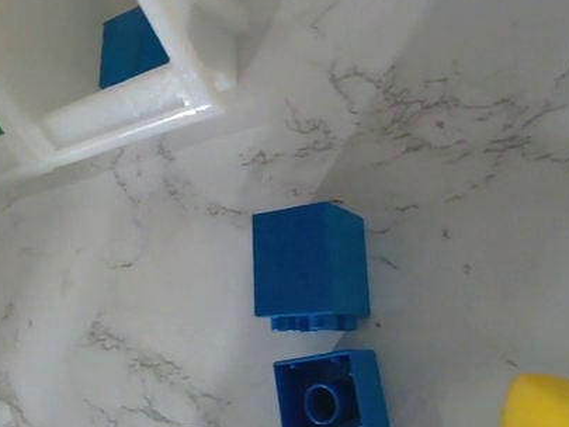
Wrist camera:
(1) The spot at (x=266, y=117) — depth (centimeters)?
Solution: 25.6
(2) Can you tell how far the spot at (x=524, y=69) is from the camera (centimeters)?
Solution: 20.0
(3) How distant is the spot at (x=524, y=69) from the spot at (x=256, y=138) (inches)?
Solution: 4.5
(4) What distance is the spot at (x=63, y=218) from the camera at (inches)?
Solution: 12.6
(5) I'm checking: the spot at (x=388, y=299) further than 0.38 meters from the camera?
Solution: no
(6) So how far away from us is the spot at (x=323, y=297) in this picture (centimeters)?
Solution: 18.8
